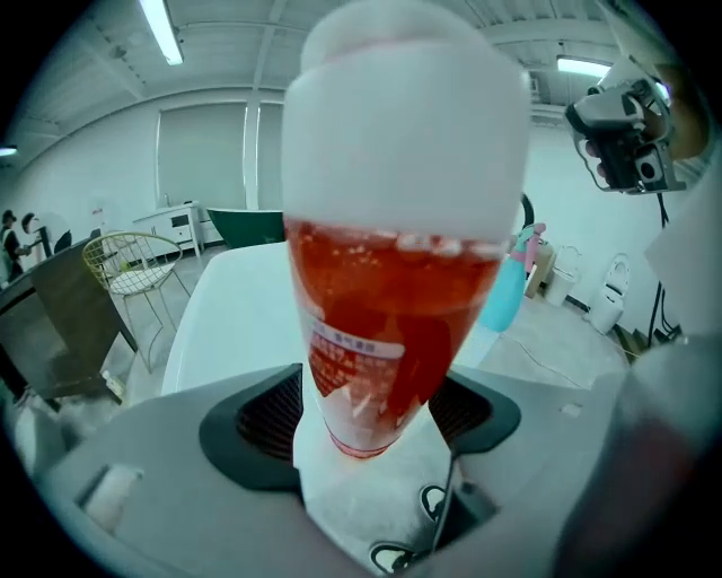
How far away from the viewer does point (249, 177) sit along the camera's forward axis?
7.243 feet

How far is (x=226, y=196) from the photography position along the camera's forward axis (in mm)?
2162

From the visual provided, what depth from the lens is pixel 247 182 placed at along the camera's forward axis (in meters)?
2.219

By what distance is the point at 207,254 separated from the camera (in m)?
1.975

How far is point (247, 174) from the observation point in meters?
2.162

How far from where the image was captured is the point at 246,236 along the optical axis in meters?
2.118

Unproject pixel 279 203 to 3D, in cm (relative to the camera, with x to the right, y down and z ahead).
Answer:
(-154.4, -155.4, 275.1)

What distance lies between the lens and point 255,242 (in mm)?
2262

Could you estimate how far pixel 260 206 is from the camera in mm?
2558

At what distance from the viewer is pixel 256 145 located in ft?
6.609
